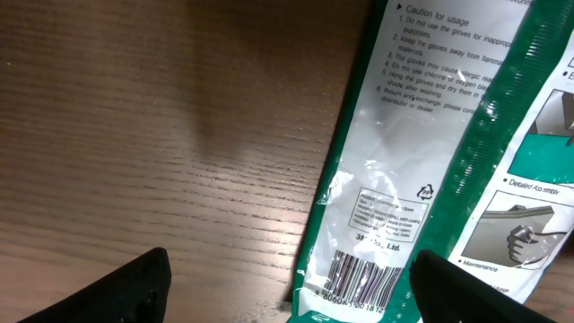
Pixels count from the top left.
**Question:** How much distance separates the camera from the barcode at 361,283 (centimeters)? Just the number.
**Answer:** 15.2

**Question:** Homework: in the wrist camera image, how far above or below the gripper axis is the barcode at 361,283 (centimeters)? Just the number. Positive means up.
**Answer:** -5.1

**Question:** is the barcode at 361,283 left of the jaws
**Answer:** No.

